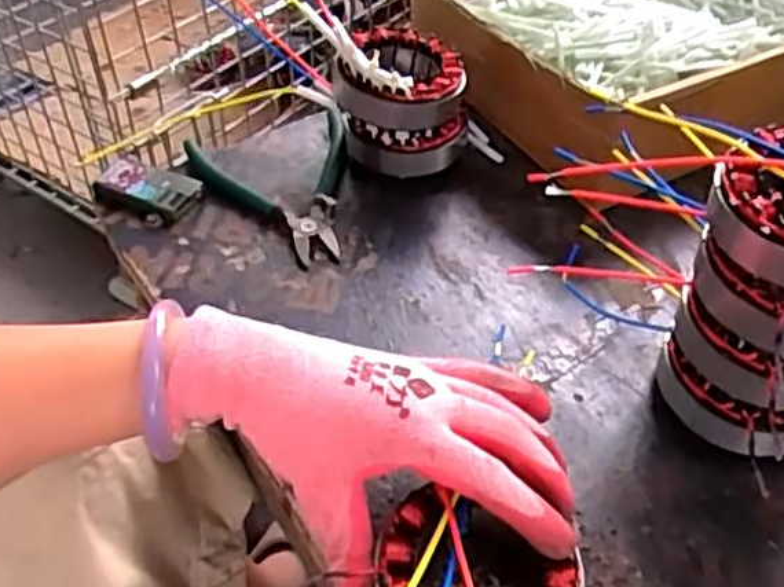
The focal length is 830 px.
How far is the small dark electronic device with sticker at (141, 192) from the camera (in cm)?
57.1
